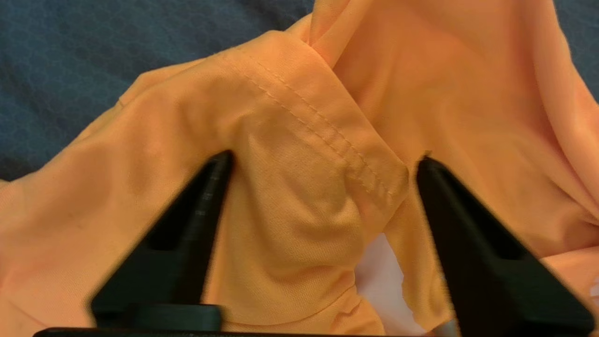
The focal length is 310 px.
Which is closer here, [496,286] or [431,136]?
[496,286]

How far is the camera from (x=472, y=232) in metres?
0.078

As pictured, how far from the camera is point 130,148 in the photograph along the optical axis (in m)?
0.109

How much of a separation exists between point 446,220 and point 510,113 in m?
0.078

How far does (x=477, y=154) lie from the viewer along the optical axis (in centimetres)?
13.5

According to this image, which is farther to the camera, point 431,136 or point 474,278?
point 431,136

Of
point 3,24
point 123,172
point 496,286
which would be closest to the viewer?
point 496,286

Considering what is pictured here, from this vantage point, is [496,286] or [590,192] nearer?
[496,286]

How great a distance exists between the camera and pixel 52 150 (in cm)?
14.3

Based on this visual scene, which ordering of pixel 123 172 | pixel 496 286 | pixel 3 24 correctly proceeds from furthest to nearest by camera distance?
pixel 3 24 → pixel 123 172 → pixel 496 286

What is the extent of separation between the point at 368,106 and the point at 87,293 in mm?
141

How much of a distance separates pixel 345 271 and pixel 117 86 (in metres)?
0.137

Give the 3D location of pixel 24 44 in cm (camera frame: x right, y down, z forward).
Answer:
(-13.5, -6.3, 14.7)

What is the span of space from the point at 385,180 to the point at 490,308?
55 millimetres

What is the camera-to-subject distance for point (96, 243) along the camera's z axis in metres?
0.120

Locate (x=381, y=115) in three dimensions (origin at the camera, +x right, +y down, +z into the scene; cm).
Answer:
(3.5, -2.5, 13.1)

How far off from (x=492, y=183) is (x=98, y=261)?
0.171 m

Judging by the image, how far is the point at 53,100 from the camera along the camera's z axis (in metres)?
0.145

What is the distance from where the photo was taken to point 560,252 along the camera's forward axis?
130 mm

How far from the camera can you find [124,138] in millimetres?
108

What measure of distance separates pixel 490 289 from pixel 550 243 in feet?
0.294

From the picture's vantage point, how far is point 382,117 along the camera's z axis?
0.431 ft

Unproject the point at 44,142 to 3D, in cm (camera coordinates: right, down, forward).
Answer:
(-12.3, -1.4, 14.4)
